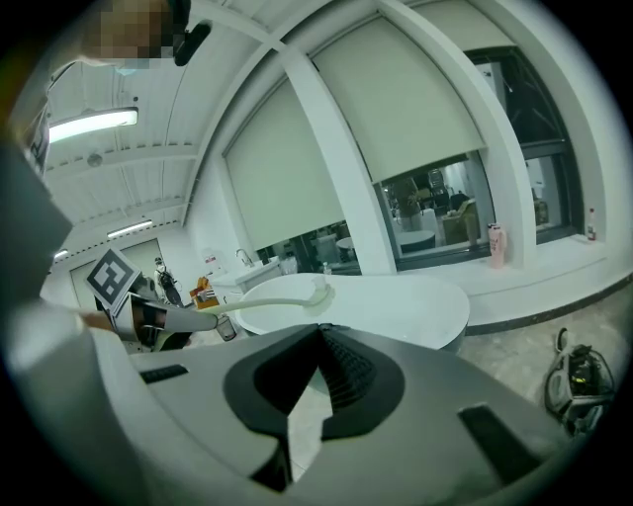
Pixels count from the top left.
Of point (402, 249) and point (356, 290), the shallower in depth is point (356, 290).
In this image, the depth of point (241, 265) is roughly 204cm.
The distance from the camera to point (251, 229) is 190cm.
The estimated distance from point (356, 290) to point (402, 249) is 54cm.
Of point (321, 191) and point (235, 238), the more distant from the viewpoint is point (235, 238).
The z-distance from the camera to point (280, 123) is 114cm.
